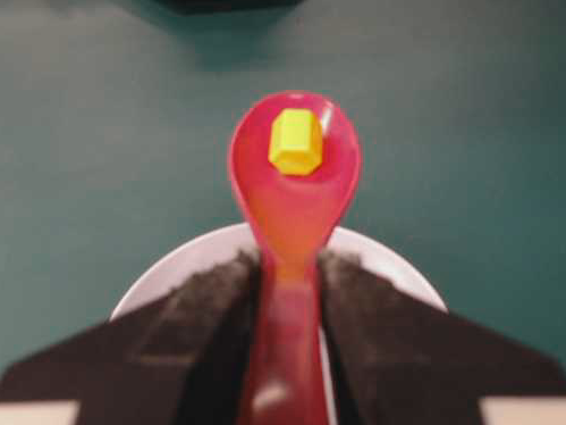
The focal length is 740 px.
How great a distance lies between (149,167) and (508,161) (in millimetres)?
227

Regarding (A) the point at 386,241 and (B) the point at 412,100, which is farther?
(B) the point at 412,100

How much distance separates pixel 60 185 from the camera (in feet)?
1.522

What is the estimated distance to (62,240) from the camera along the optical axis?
0.434 meters

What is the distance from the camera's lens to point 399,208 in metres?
0.441

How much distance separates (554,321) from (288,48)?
28.0cm

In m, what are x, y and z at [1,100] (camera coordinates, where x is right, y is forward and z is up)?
(-0.196, 0.521, 0.078)

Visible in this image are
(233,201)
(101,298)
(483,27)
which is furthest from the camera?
(483,27)

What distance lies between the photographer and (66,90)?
526 millimetres

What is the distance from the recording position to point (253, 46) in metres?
0.552

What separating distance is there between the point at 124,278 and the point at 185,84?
17.0 centimetres

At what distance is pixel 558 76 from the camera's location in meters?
0.518

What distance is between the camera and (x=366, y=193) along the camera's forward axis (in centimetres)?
45.0

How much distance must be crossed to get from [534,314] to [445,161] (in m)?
0.120

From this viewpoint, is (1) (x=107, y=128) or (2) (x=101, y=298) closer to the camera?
(2) (x=101, y=298)

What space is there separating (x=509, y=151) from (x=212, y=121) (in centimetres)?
19.5

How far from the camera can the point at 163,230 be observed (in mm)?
436

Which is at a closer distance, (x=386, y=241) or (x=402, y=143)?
(x=386, y=241)

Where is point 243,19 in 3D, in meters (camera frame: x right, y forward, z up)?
(-0.030, 0.575, 0.148)

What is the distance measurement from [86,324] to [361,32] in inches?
11.95

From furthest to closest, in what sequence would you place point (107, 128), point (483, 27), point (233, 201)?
point (483, 27)
point (107, 128)
point (233, 201)

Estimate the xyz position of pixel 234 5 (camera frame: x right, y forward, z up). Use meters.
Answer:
(-0.038, 0.590, 0.163)

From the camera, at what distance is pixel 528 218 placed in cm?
43.2
